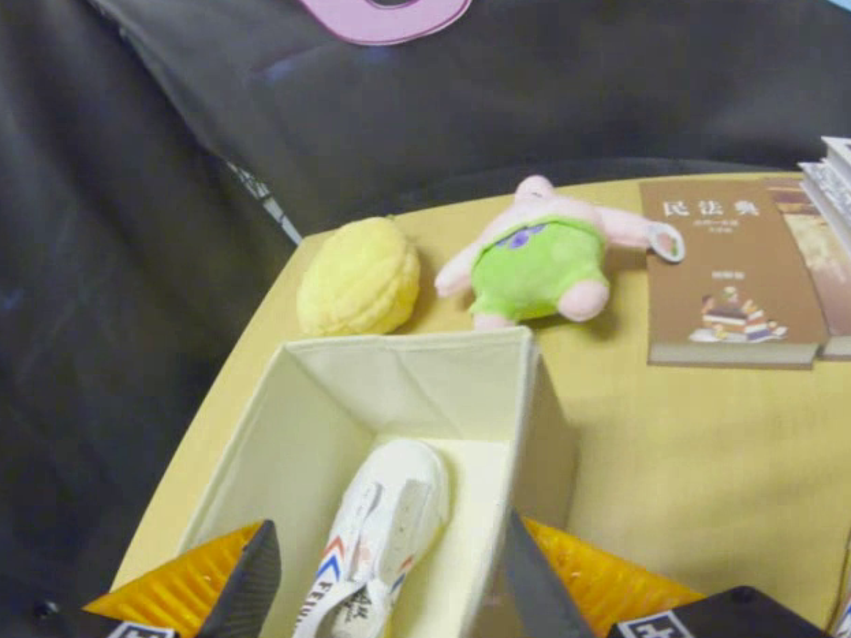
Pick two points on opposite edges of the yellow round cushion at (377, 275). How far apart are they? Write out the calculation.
True size ≈ 15.2 cm
Edges: (299, 279), (421, 274)
Apparent size = √((421 - 299)² + (279 - 274)²) = 122 px
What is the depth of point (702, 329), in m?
0.313
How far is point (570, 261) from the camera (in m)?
0.361
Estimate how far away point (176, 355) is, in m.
0.759
